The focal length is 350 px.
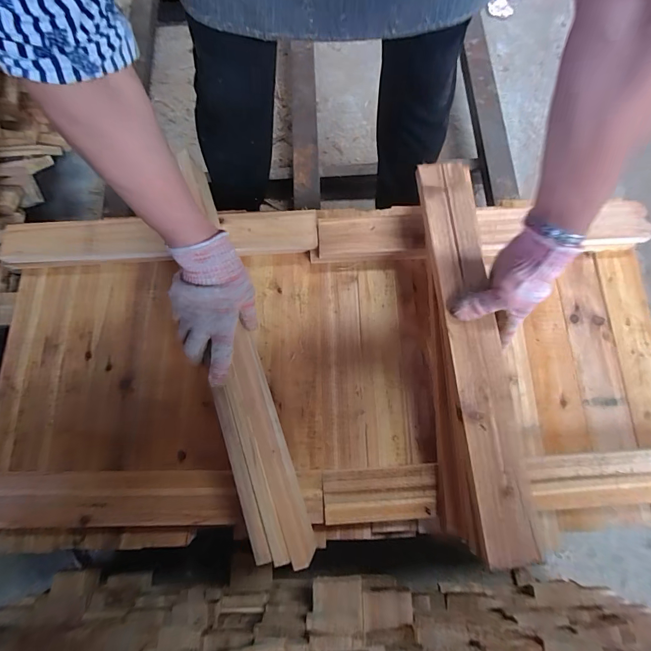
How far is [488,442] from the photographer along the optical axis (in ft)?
1.33

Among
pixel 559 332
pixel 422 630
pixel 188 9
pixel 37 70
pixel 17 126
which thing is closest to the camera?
pixel 37 70

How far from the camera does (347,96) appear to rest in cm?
109.3

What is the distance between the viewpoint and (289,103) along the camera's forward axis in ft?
3.30

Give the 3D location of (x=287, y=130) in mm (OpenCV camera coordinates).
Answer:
(-110, -566, 1025)

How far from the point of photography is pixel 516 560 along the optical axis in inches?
14.58

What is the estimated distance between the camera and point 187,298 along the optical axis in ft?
1.36

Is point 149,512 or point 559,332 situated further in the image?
point 559,332

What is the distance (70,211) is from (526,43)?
1494 millimetres

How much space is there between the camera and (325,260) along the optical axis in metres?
0.55

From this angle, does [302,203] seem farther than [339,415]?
Yes

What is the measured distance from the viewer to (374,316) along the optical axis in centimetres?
55.8

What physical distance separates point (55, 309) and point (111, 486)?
302 millimetres

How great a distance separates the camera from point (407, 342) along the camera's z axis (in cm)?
54.5

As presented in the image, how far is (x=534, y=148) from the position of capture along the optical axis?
3.393 feet

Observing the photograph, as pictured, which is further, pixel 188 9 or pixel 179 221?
pixel 188 9

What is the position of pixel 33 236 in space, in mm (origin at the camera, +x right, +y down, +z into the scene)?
(-472, -144, 560)

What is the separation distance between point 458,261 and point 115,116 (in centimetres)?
39.9

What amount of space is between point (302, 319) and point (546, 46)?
1.30 m

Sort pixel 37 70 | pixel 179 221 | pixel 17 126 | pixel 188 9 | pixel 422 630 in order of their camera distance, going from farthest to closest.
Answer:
pixel 17 126 > pixel 422 630 > pixel 188 9 > pixel 179 221 > pixel 37 70

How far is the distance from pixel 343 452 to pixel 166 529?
26.3 cm

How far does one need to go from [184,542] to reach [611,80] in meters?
0.65

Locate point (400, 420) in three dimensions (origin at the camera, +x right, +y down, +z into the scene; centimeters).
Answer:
(10.9, 13.9, 51.6)
